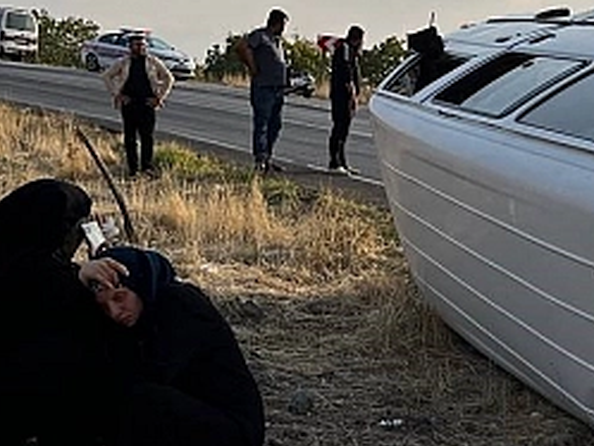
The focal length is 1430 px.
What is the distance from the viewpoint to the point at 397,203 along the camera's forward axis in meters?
7.45

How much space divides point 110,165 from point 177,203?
474 cm

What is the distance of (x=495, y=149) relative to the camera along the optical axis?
5579mm

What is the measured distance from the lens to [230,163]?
16691mm

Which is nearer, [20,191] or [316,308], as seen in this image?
[20,191]

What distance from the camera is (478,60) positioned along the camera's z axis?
694cm

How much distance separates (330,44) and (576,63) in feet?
36.4

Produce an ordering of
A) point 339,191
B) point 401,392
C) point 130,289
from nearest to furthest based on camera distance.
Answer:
point 130,289 < point 401,392 < point 339,191

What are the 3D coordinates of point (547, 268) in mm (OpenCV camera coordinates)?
(904, 164, 5093)

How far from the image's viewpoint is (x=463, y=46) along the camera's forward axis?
7.86 metres

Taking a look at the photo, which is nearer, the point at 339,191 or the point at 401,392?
the point at 401,392

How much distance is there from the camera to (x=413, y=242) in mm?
7280

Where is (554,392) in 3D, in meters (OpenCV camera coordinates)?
(1.03, 0.68, 5.64)

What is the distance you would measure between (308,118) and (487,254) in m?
19.2

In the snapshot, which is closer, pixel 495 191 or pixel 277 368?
pixel 495 191

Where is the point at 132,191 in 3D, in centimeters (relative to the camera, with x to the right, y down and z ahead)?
(-146, -28, 1297)

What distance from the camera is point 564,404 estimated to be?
5599 millimetres

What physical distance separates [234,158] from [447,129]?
38.1ft

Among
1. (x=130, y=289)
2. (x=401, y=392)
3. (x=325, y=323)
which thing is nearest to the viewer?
(x=130, y=289)

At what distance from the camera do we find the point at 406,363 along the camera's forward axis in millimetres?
6773

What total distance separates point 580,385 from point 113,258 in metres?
1.80

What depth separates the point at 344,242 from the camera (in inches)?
397

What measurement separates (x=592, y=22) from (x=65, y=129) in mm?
12370
